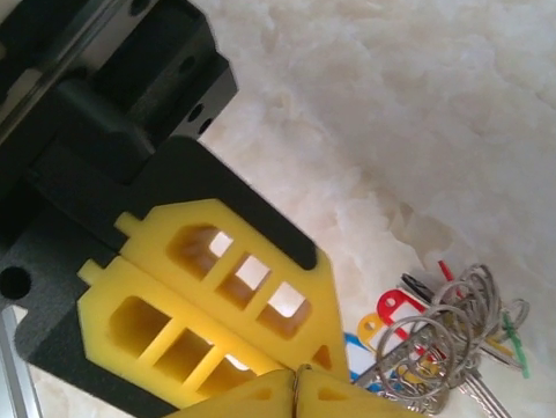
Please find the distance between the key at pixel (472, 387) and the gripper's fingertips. Approximately 7 in.
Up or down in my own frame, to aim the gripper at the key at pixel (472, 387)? Down.
